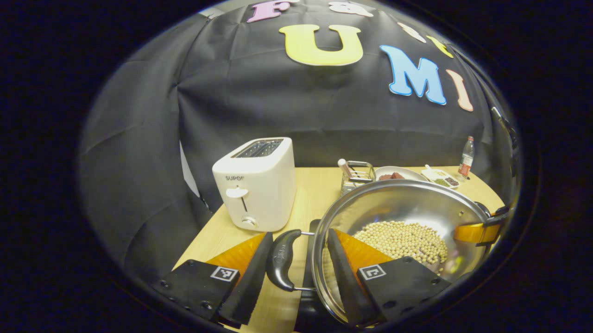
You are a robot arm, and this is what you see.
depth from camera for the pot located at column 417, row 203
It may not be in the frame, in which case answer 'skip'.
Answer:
~20.9 cm.
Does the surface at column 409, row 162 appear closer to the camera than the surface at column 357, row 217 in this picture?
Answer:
No.
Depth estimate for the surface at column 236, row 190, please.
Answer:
~26.2 cm.
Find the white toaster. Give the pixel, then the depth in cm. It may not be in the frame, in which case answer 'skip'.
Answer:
column 255, row 185, 25.8 cm
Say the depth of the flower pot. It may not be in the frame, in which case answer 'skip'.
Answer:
skip
